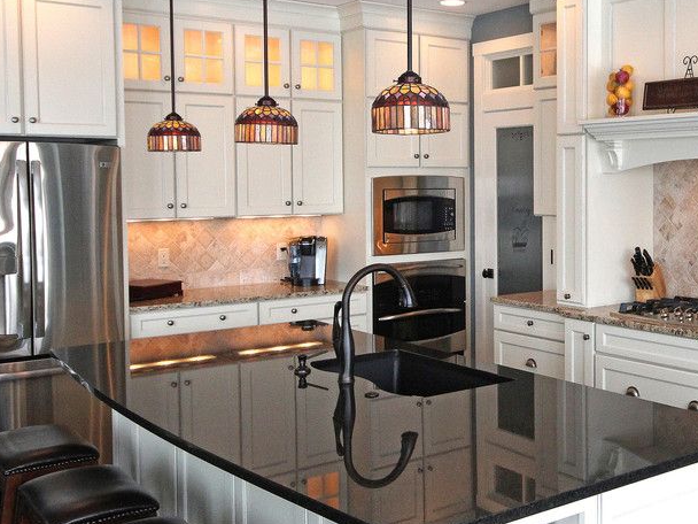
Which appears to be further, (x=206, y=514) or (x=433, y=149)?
(x=433, y=149)

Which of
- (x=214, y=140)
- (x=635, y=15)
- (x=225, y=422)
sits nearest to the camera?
(x=225, y=422)

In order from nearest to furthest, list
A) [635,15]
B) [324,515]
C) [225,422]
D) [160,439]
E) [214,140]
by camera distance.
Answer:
[324,515] → [225,422] → [160,439] → [635,15] → [214,140]

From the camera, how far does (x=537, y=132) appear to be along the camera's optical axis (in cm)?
542

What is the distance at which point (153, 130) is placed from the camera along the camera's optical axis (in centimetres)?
365

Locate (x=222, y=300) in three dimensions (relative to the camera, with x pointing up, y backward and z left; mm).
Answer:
(-213, -5353, 696)

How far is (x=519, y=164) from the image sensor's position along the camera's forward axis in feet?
18.8

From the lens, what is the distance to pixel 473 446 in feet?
7.50

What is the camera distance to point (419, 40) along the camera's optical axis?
19.6ft

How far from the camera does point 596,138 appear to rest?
15.2ft

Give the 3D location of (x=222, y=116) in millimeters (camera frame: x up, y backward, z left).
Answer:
(842, -5640, 730)

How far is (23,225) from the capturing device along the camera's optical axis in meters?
4.68

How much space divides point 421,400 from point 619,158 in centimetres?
232

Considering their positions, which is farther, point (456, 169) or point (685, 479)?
point (456, 169)

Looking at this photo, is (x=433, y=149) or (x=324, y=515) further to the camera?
(x=433, y=149)

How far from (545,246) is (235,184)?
186cm

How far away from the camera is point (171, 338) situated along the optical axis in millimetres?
4060

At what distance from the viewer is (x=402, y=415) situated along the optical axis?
263 centimetres

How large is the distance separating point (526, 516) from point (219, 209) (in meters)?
4.00

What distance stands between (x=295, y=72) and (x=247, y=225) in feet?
3.26

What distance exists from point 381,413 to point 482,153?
3.63 meters

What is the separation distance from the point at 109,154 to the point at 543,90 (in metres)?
2.37

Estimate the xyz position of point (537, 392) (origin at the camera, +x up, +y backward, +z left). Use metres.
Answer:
(-0.39, -2.83, -0.57)
